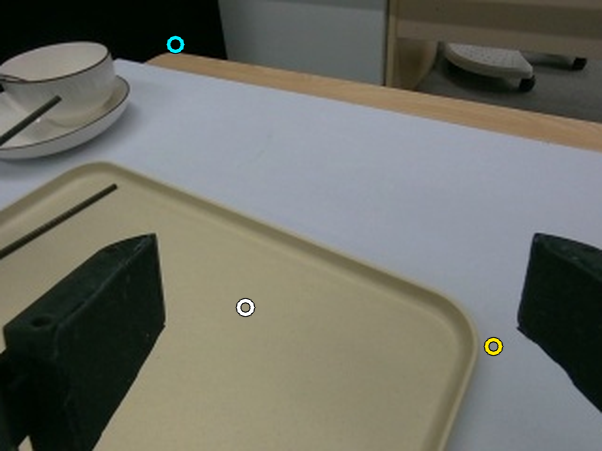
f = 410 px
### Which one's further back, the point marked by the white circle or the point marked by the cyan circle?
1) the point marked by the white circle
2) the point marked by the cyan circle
2

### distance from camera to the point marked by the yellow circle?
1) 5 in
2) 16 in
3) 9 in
3

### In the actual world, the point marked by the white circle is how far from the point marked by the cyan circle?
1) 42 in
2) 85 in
1

